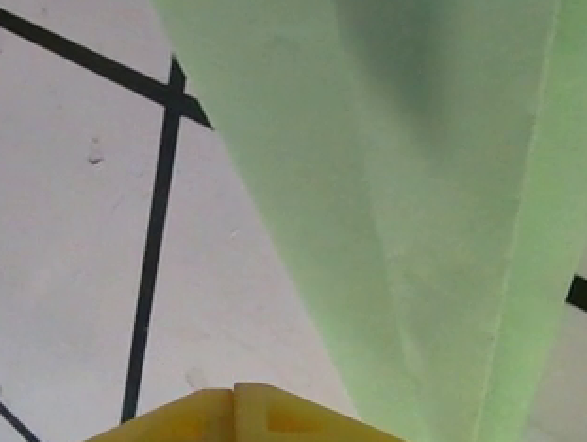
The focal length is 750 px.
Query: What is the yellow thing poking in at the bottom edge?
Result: The gripper's fingers
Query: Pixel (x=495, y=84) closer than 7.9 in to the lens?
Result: yep
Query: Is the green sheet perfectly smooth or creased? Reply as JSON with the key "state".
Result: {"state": "creased"}
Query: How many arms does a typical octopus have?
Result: Eight
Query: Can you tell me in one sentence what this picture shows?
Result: A pale green, paper-like sheet with creases lies over a whitish surface marked with dark lines, with the tips of a yellow gripper at the bottom edge.
